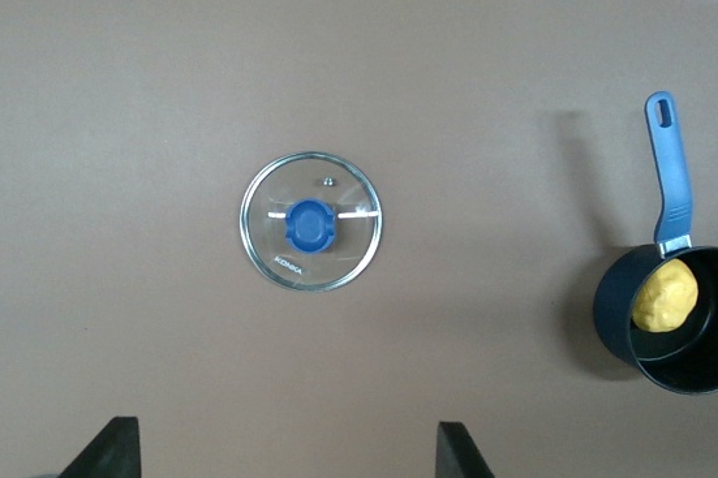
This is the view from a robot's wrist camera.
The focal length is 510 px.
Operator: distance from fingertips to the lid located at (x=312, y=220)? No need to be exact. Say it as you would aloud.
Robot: Forty-one centimetres
